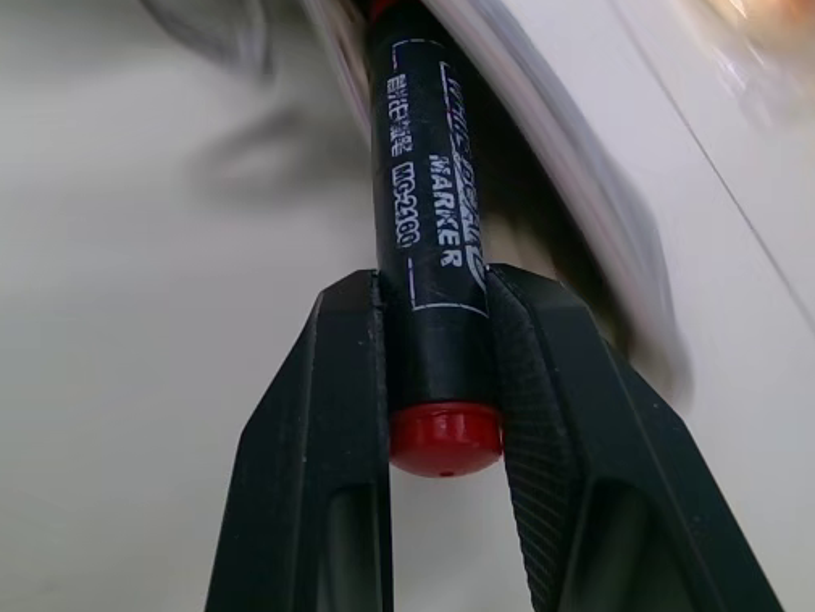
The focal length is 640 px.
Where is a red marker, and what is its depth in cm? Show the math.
Location: (430, 217)
Edges: (376, 237), (480, 231)
Span in pixels = √((480 - 376)² + (237 - 231)²) = 104 px
Actual span ≈ 1.7 cm
Distance from the camera = focal length · actual span / span in pixels = 640 · 1.7 / 104 = 10.5 cm
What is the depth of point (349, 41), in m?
0.134
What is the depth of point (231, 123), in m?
0.182
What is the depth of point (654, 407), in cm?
6.5
